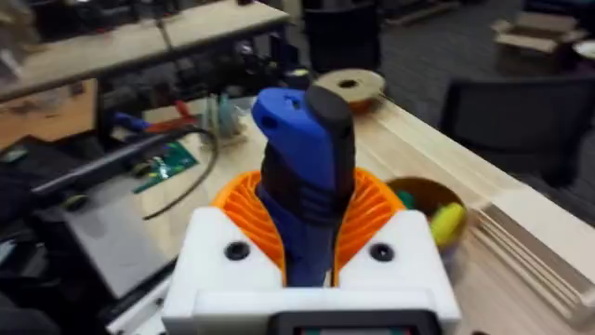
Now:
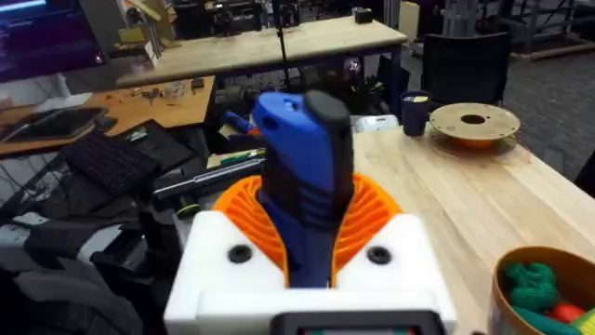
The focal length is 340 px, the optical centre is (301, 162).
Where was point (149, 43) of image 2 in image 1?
[5, 51]
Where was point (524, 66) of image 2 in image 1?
[399, 31]
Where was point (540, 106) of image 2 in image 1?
[415, 65]
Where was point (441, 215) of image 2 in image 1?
hidden
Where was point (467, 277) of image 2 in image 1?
hidden
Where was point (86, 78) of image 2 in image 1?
out of view
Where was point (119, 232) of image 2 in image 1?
[12, 246]
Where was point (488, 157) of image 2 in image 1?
[365, 115]
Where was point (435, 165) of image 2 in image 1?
hidden
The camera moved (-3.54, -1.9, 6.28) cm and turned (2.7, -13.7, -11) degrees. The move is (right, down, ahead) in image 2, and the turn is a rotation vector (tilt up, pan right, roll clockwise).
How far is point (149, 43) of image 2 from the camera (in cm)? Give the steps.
In image 1: (5, 51)
Lens distortion: small
Without the rotation = (5, 51) rotated by (-2.7, 13.7, 11) degrees = (148, 44)
Disparity in x = 148 − 149 = -1 px, too small to triangulate
Estimated depth ≈ 176.3 cm
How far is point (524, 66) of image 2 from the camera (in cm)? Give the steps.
In image 1: (399, 31)
Lens distortion: small
Without the rotation = (399, 31) rotated by (-2.7, 13.7, 11) degrees = (518, 66)
Disparity in x = 518 − 524 = -6 px, too small to triangulate
Estimated depth ≈ 331.0 cm
